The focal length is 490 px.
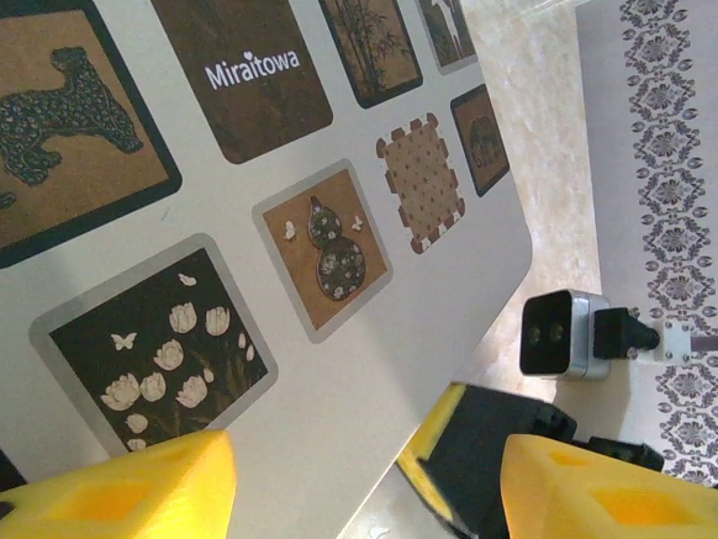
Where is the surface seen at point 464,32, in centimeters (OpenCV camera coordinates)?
(4.2, -9.5, 19.5)

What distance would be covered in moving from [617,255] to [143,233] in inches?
26.12

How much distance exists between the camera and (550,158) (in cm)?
49.3

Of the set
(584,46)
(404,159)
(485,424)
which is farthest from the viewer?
(584,46)

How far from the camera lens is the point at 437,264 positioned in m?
0.166

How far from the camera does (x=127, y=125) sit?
0.093m

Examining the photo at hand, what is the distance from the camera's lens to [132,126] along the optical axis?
0.307ft

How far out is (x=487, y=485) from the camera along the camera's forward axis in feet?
0.593

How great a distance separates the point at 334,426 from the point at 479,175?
116 mm

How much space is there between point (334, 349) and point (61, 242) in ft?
0.226

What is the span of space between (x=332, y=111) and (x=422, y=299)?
65mm

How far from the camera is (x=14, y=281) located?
0.077 metres

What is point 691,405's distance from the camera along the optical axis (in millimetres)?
580

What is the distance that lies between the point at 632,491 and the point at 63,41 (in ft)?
0.390

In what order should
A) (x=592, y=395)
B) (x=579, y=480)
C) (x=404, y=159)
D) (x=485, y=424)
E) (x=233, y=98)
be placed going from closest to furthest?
(x=579, y=480) < (x=233, y=98) < (x=404, y=159) < (x=485, y=424) < (x=592, y=395)

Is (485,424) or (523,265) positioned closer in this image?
(485,424)

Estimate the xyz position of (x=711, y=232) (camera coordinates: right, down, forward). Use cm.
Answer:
(41.7, -4.4, 56.5)

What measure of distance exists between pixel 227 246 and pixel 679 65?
679 mm

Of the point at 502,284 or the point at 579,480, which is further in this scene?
the point at 502,284

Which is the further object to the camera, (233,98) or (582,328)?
(582,328)

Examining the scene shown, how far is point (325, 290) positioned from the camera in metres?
0.127

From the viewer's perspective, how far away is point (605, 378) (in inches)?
8.43

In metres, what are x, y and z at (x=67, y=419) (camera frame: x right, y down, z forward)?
(-0.049, 0.025, 0.081)
